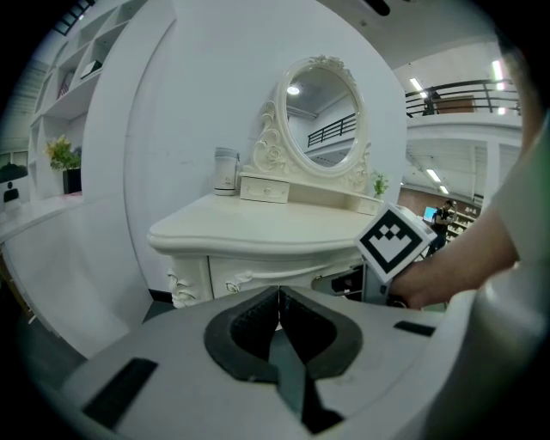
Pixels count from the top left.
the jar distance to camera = 44.3 cm.
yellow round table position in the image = No yellow round table in this image.
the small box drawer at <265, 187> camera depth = 43.2 cm.
